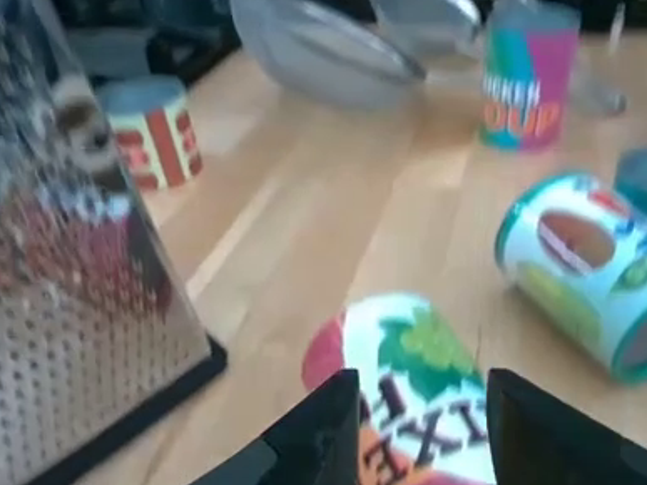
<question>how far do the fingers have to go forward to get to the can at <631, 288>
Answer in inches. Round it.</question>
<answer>Roughly 4 in.</answer>
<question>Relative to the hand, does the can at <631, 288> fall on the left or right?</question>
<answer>Right.</answer>
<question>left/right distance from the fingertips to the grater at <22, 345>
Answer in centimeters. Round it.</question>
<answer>13 cm to the left.</answer>
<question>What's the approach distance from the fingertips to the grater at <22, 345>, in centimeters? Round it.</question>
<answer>Roughly 7 cm.</answer>
